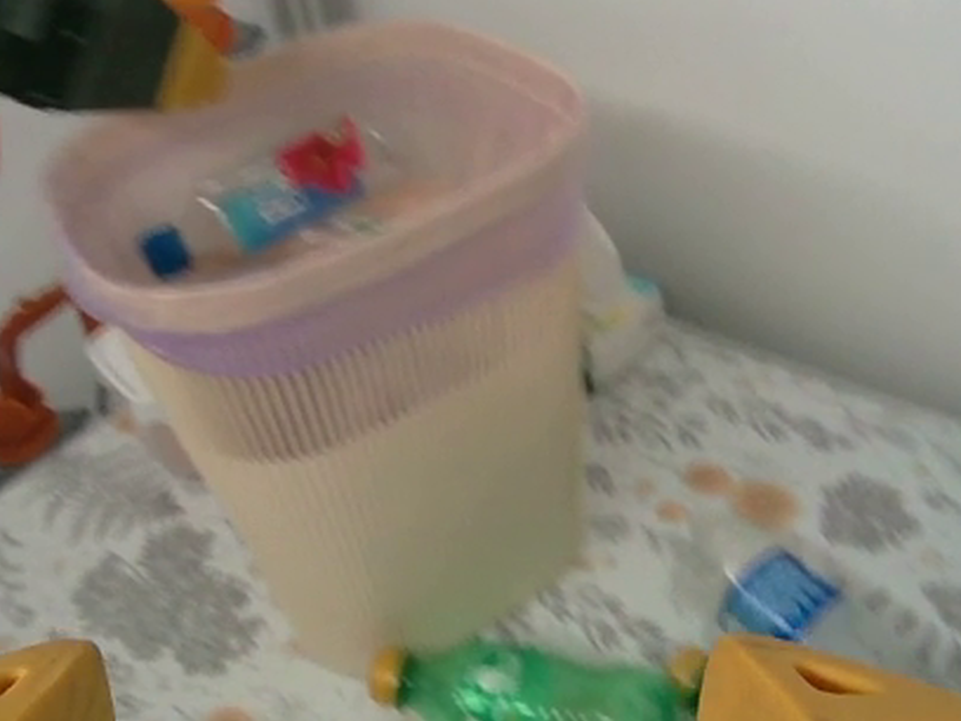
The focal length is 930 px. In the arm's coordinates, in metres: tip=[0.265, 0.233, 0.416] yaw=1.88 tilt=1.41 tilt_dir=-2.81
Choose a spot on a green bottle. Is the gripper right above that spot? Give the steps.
Green bottle: at (552, 705)
Where the gripper would land: below the picture
Gap right in the picture ≈ 0.013 m
Gap up in the picture ≈ 0.214 m
Picture right, in the arm's axes = (cos(yaw), sin(yaw)) = (cos(1.88), sin(1.88)) = (-0.304, 0.953)
Picture up, in the arm's axes = (-sin(yaw), cos(yaw)) = (-0.953, -0.304)
Move = gap right * picture right + gap up * picture up = 0.013 * (-0.304, 0.953) + 0.214 * (-0.953, -0.304) = (-0.208, -0.053) m
Target = tip + move = (0.265, 0.233) + (-0.208, -0.053) = (0.057, 0.180) m
Distance to move = sqrt((-0.208)^2 + (-0.053)^2) = 0.215 m
Lined up (within 0.02 m)? 0.215 >= 0.02, so no
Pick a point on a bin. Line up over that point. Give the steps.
Bin: at (354, 467)
Where the gripper would land: below the picture
Gap right in the picture ≈ -0.062 m
Gap up in the picture ≈ 0.264 m
Picture right, in the arm's axes = (cos(yaw), sin(yaw)) = (cos(1.88), sin(1.88)) = (-0.304, 0.953)
Picture up, in the arm's axes = (-sin(yaw), cos(yaw)) = (-0.953, -0.304)
Move = gap right * picture right + gap up * picture up = -0.062 * (-0.304, 0.953) + 0.264 * (-0.953, -0.304) = (-0.233, -0.139) m
Target = tip + move = (0.265, 0.233) + (-0.233, -0.139) = (0.032, 0.094) m
Distance to move = sqrt((-0.233)^2 + (-0.139)^2) = 0.271 m
Lined up to begin with (within 0.02 m)? 0.271 >= 0.02, so no
